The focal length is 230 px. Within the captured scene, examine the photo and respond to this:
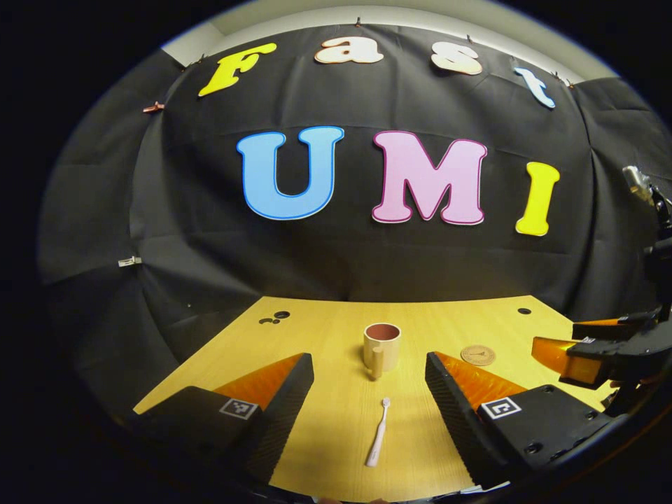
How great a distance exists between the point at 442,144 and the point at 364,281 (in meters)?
0.548

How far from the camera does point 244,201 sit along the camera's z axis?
0.655m

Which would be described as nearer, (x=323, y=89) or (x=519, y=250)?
(x=323, y=89)

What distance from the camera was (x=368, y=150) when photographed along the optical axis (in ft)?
1.848

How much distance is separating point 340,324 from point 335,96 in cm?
76.7

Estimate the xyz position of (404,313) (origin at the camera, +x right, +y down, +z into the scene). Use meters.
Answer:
(0.217, 0.224, 0.670)

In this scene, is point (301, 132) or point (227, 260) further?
point (227, 260)

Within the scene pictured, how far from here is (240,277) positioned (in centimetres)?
76.2

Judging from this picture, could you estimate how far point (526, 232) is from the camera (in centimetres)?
56.1

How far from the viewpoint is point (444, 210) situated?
595 mm

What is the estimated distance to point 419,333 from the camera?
21.45 inches

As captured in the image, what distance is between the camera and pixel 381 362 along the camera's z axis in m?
0.364

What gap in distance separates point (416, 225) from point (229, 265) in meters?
0.641

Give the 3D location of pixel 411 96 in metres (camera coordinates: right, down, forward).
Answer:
(0.198, -0.523, 0.482)

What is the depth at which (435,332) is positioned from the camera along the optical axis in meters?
0.539

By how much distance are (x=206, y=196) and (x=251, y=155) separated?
221mm

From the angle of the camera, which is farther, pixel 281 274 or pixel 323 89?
pixel 281 274
